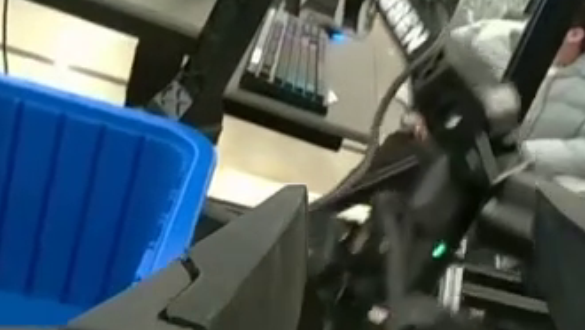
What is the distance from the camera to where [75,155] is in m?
0.50

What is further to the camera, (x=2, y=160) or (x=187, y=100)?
(x=187, y=100)

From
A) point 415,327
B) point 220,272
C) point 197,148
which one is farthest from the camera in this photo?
point 197,148

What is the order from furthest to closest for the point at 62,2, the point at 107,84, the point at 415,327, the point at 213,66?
1. the point at 107,84
2. the point at 62,2
3. the point at 213,66
4. the point at 415,327

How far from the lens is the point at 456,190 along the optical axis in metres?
0.41

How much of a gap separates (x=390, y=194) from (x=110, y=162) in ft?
0.78

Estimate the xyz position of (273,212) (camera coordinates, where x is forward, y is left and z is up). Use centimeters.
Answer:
(9.3, 0.3, -0.7)

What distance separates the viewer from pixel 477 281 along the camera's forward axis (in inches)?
29.66

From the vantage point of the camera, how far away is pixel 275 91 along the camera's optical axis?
1.01 meters

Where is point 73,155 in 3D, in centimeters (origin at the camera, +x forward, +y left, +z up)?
(50.1, 17.8, 0.9)

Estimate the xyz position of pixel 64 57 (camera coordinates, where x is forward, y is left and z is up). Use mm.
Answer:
(3103, 1166, 562)

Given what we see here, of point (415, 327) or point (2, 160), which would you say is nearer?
point (415, 327)

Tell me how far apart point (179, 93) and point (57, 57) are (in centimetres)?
272.6

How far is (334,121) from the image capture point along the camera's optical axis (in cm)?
98.4

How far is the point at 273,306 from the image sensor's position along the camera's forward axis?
0.08 meters

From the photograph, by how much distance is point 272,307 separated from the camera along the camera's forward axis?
8.2 cm

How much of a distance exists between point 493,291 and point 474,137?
41.8cm

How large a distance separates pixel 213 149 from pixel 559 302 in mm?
404

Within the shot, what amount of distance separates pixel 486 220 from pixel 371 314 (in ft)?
0.35

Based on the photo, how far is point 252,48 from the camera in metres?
1.08

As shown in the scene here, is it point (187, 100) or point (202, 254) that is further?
point (187, 100)

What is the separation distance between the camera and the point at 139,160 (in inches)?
19.75

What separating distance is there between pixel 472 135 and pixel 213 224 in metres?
0.32
